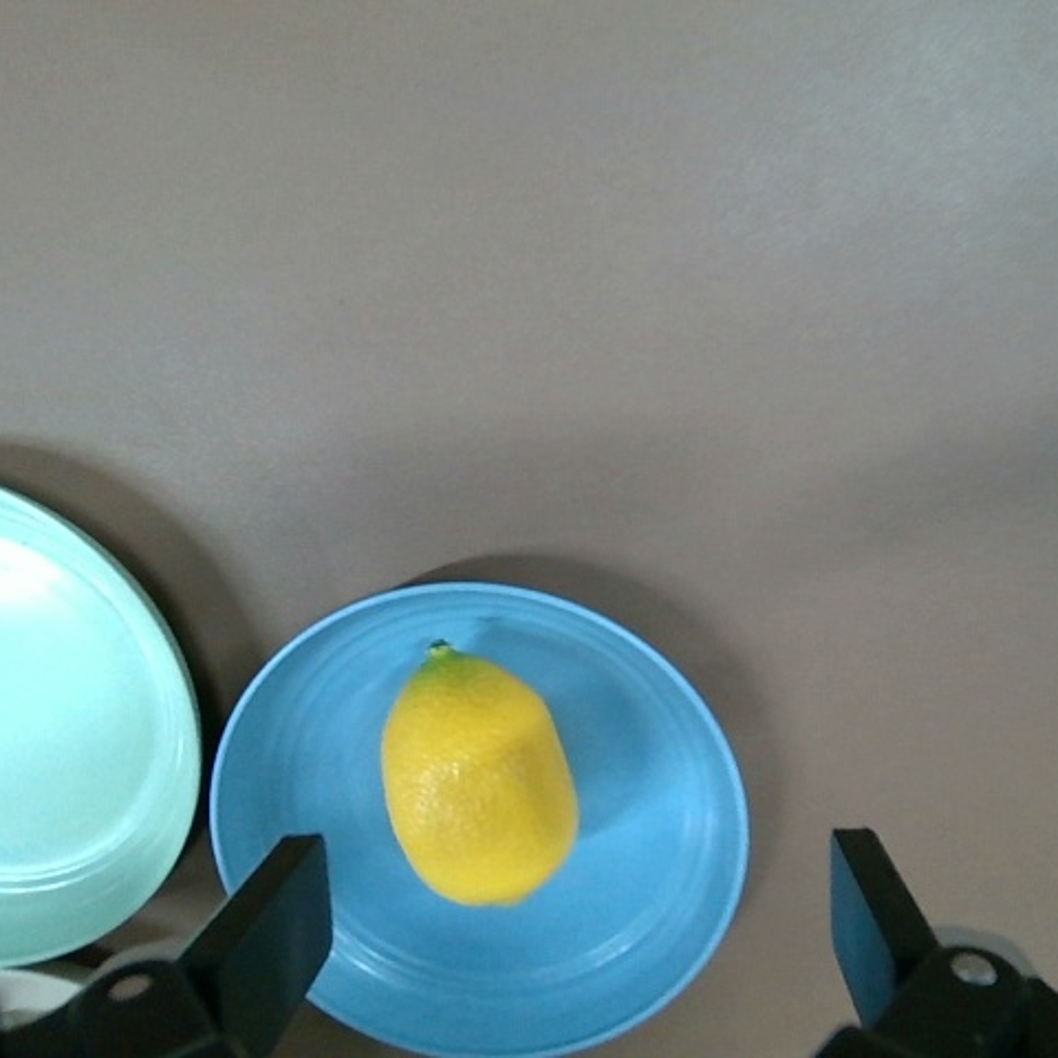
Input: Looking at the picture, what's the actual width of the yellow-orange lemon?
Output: 7.4 cm
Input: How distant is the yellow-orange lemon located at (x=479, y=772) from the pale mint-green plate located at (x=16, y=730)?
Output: 19.4 cm
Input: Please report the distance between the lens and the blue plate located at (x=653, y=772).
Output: 32.1 cm
